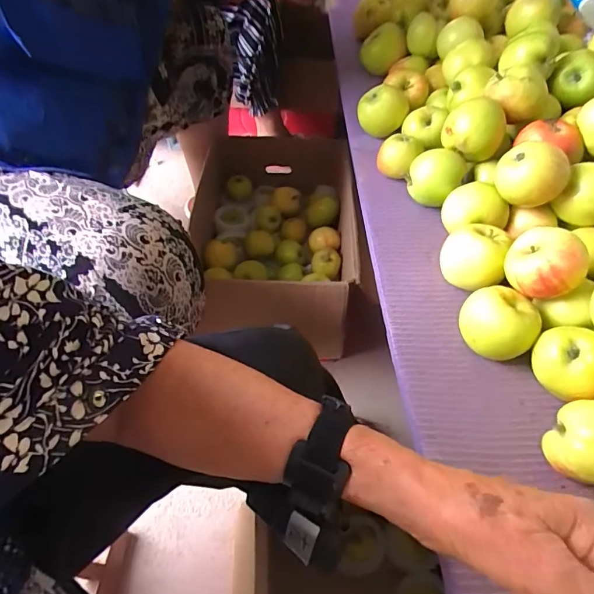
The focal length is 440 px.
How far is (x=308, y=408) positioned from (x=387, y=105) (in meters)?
0.472

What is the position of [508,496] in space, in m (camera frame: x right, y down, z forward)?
(0.105, 0.099, 0.217)

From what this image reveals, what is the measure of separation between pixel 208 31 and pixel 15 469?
79.5cm

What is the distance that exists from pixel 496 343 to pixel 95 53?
0.548 m

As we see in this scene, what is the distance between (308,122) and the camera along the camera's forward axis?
124.7cm

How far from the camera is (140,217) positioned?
1.529 feet

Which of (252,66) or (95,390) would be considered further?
(252,66)

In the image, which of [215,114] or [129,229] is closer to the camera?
[129,229]

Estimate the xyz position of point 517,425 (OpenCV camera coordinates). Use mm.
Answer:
(188, 109, 374)

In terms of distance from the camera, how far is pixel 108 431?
1.000 ft

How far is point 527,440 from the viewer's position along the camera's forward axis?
0.366 m

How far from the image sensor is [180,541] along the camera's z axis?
2.253 feet

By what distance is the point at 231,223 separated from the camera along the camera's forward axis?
927 mm

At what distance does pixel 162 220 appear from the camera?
489 millimetres

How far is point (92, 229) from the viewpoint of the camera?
1.457 feet

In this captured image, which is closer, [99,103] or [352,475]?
[352,475]

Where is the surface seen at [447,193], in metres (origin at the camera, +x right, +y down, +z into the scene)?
(0.172, -0.119, 0.502)

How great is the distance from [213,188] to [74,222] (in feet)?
1.797

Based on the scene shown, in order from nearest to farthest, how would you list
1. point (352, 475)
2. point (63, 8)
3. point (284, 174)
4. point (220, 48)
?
point (352, 475)
point (63, 8)
point (220, 48)
point (284, 174)

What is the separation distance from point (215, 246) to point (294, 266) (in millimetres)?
157

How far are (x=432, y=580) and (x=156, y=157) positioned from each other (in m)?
1.173

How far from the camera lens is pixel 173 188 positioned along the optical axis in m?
1.315

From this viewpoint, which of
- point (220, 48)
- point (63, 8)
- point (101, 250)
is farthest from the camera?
point (220, 48)
